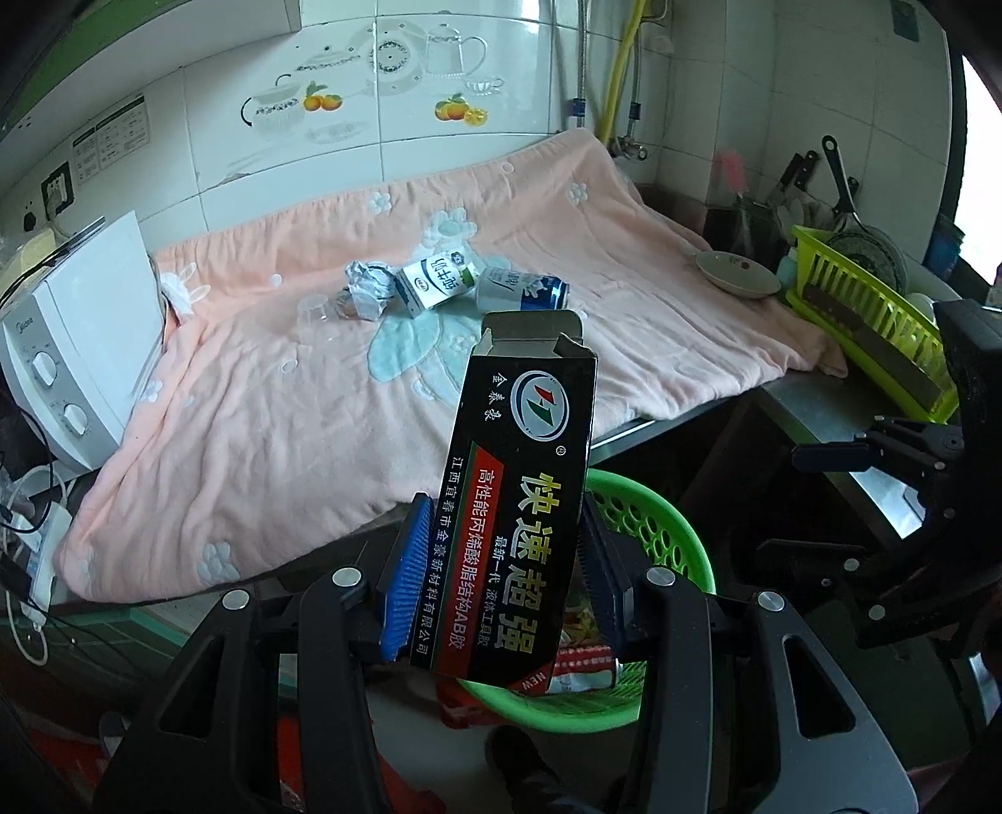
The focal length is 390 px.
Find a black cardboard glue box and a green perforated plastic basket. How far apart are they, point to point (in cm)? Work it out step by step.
Black cardboard glue box: pixel (488, 617), depth ≈ 9.8 cm
Green perforated plastic basket: pixel (634, 510), depth ≈ 39.3 cm
Gap across the image ≈ 15.6 cm
Depth gap = 39.3 - 9.8 = 29.5 cm
Total distance = √(gap across the image² + depth gap²) = √(15.6² + 29.5²) = 33.4 cm
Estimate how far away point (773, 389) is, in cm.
42.0
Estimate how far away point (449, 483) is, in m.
0.115
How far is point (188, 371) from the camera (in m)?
0.397
